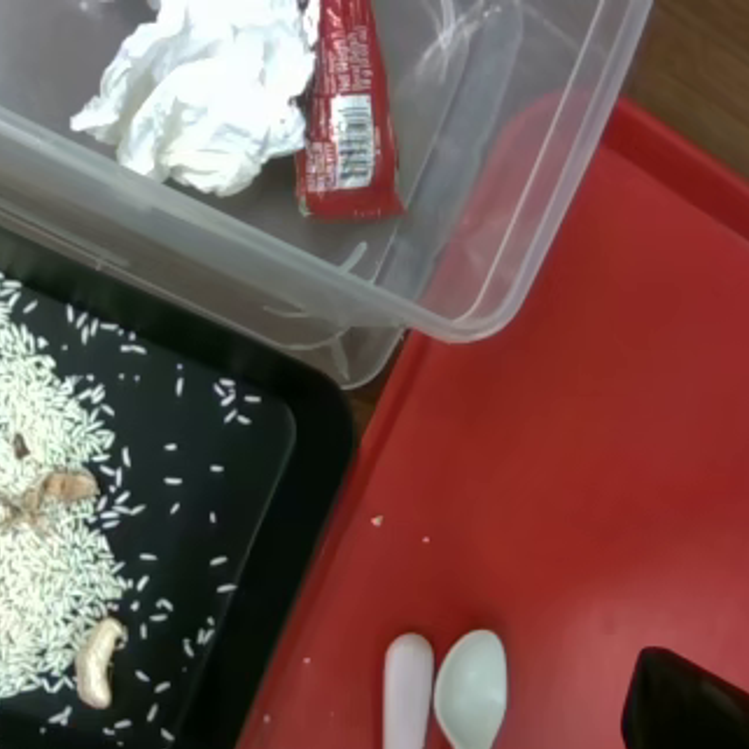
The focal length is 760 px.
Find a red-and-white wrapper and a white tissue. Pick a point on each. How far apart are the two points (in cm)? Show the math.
Red-and-white wrapper: pixel (348, 155), depth ≈ 27.9 cm
White tissue: pixel (194, 106), depth ≈ 25.9 cm
Offset in the image plane ≈ 5.6 cm
Depth offset = 27.9 - 25.9 = 2.0 cm
Total distance = √(offset in the image plane² + depth offset²) = √(5.6² + 2.0²) = 5.9 cm
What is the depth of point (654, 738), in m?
0.088
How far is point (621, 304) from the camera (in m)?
0.340
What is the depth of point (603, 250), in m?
0.337
